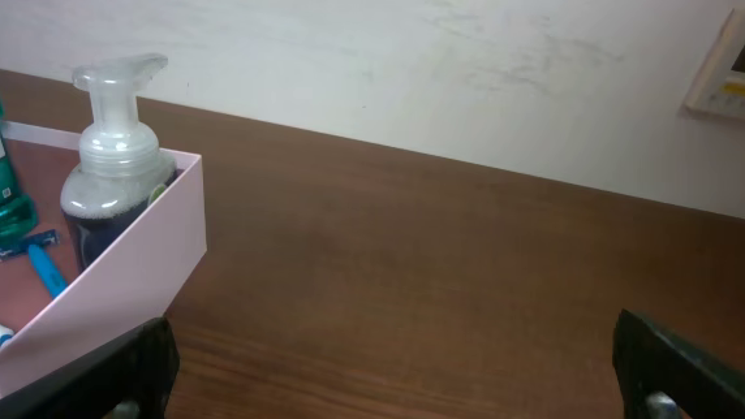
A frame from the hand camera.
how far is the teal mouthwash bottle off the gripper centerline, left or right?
29.3 centimeters left
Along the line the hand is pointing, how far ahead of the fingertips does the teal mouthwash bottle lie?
about 21.0 centimeters
